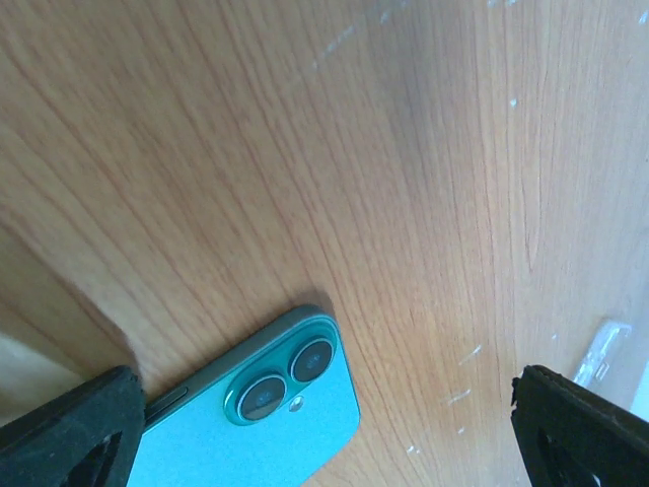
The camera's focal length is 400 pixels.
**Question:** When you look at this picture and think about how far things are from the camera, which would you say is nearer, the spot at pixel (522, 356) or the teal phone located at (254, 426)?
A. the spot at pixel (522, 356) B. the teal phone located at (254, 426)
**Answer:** B. the teal phone located at (254, 426)

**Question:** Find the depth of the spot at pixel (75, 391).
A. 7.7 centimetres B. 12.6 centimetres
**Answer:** A. 7.7 centimetres

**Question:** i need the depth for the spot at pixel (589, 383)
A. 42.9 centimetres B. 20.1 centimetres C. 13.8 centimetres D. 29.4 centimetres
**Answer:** A. 42.9 centimetres

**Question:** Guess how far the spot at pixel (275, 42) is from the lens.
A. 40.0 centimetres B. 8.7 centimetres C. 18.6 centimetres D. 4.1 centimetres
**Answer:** B. 8.7 centimetres

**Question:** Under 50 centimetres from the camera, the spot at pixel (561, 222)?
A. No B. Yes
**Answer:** B. Yes

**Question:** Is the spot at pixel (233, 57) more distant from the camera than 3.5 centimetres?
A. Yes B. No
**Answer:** A. Yes

